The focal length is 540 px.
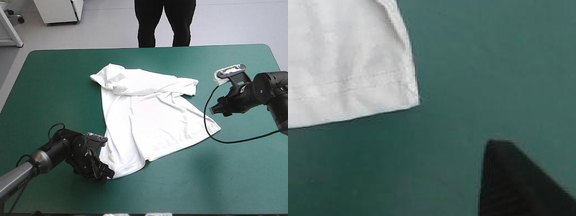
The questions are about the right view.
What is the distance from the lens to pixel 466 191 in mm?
307

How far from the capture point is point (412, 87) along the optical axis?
294 mm

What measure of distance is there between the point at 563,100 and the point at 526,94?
2.0 centimetres

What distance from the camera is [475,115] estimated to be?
0.304 meters

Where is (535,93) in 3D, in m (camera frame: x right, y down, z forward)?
(0.056, -0.009, 0.308)

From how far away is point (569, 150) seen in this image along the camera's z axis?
0.312 m

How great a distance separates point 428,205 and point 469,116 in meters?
0.053

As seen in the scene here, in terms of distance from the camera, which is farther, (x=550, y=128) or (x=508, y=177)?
(x=550, y=128)

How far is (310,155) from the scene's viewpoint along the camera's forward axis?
0.967 feet

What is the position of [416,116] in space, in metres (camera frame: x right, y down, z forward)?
(-0.008, 0.004, 0.300)

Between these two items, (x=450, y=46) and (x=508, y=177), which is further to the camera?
(x=450, y=46)

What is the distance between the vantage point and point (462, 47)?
0.987ft

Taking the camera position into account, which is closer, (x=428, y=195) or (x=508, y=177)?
(x=508, y=177)

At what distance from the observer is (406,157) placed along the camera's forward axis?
301 mm

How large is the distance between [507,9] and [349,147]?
0.115m

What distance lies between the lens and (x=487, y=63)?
0.303 metres

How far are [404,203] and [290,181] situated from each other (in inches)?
2.45

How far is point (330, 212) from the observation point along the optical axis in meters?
0.298

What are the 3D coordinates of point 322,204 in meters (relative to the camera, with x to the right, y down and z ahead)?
(-0.059, 0.051, 0.298)

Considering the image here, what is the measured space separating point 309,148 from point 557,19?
153 mm
